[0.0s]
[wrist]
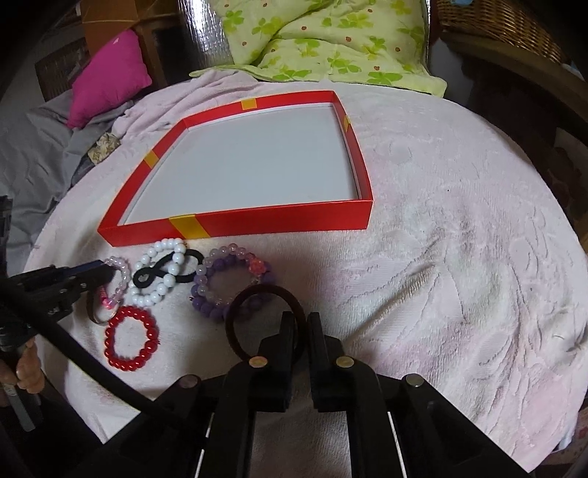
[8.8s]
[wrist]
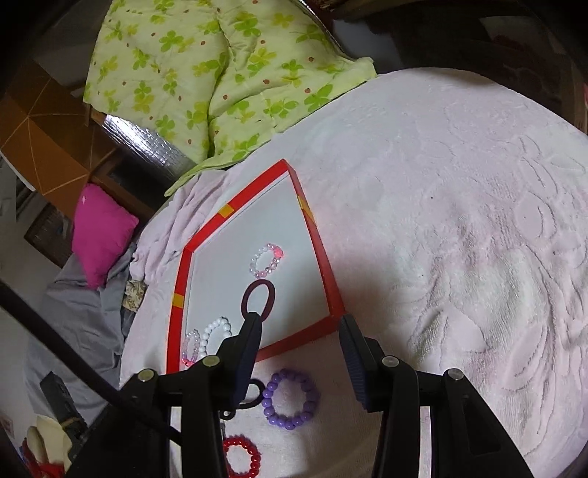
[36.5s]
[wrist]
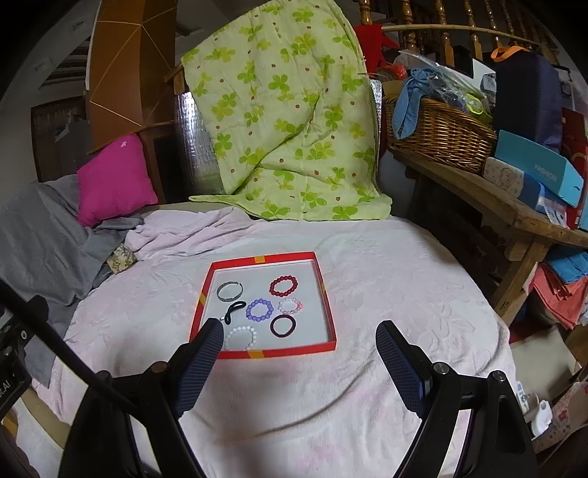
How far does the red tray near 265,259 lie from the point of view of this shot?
about 57 cm
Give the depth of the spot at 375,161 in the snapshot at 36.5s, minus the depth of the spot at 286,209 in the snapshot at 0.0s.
78 cm
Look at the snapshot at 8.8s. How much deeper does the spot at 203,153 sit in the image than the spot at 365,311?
about 59 cm
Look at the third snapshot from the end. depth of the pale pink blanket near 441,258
about 14 cm
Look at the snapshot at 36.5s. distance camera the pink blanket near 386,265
about 57 cm
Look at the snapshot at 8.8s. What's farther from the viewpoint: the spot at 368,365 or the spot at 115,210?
the spot at 115,210
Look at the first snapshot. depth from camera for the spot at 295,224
about 16 cm
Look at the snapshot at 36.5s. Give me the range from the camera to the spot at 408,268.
about 56 cm
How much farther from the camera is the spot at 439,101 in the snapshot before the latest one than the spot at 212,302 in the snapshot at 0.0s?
10 cm
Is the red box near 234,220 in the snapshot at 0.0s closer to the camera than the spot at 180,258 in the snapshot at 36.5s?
yep
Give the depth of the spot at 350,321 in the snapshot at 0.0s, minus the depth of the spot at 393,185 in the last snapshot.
-95 cm
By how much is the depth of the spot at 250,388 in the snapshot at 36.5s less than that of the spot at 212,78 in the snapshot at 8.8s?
25 cm
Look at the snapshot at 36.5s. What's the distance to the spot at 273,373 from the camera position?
about 34 cm
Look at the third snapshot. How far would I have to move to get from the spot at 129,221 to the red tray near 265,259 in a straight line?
about 61 cm
